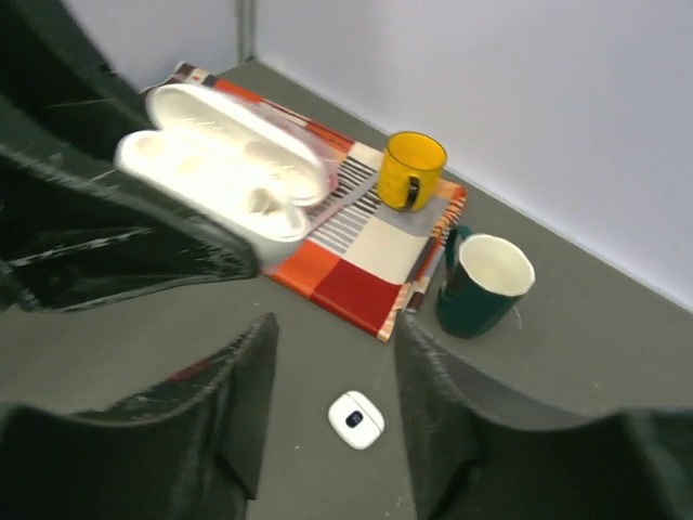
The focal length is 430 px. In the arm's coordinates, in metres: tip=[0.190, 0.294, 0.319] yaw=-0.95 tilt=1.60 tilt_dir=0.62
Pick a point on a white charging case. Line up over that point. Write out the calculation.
White charging case: pixel (212, 119)
Where the gripper would land: (283, 513)
Offset right in the picture ≈ -0.049 m
Offset up in the picture ≈ 0.049 m
Picture right, in the arm's axes = (cos(yaw), sin(yaw)) = (cos(-0.95), sin(-0.95)) = (0.582, -0.813)
Picture up, in the arm's axes = (-sin(yaw), cos(yaw)) = (0.813, 0.582)
Move = offset right × picture right + offset up × picture up = -0.049 × (0.582, -0.813) + 0.049 × (0.813, 0.582) = (0.011, 0.068) m
Goal = tip + move = (0.190, 0.294) + (0.011, 0.068) = (0.201, 0.362) m
Length of the move = √(0.011² + 0.068²) = 0.069 m
Lined up to begin with (within 0.02 m)? 0.069 ≥ 0.02, so no
